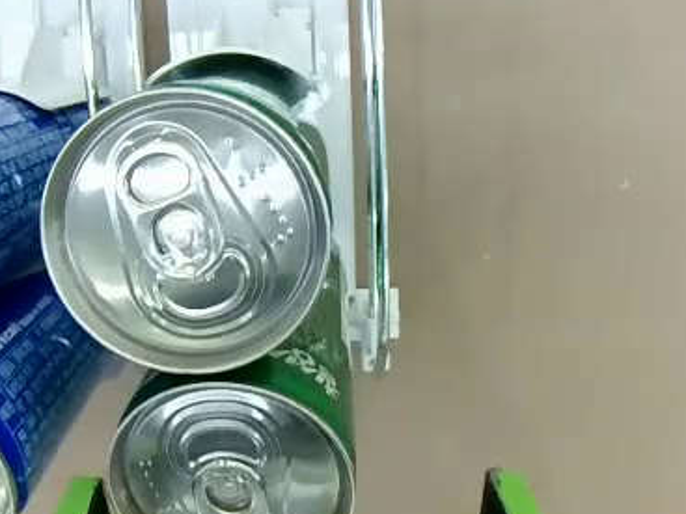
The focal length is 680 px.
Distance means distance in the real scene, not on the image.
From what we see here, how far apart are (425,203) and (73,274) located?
16.7 centimetres

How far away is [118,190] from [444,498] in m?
0.244

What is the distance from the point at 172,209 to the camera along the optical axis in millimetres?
108

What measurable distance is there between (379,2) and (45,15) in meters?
0.122

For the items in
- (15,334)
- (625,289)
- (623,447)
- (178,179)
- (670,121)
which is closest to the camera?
(178,179)

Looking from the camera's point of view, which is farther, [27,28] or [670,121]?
[670,121]

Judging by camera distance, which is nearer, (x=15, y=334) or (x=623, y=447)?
(x=15, y=334)

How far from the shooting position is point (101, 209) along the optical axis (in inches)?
4.20

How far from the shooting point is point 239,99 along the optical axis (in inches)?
4.11

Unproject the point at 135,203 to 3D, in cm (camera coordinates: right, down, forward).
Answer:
(-3.4, -0.9, 10.7)

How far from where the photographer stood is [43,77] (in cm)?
21.7

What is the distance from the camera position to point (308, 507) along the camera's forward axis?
0.416ft

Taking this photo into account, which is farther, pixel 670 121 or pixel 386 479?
pixel 386 479

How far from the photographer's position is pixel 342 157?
0.245 m

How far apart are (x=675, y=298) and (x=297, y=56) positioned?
0.188 m

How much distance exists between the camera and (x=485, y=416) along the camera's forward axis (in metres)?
0.285

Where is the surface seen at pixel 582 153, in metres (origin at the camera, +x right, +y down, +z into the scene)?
(0.093, -0.040, 0.250)

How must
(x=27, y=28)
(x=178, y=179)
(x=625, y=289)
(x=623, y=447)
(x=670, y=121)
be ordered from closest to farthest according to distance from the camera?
(x=178, y=179) → (x=27, y=28) → (x=670, y=121) → (x=625, y=289) → (x=623, y=447)

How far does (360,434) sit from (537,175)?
0.433 ft

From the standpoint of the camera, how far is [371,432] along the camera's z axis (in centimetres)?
28.6

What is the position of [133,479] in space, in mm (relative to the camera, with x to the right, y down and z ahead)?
(-41, 44, 125)

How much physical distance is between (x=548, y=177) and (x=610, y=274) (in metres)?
0.051

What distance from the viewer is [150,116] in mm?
104
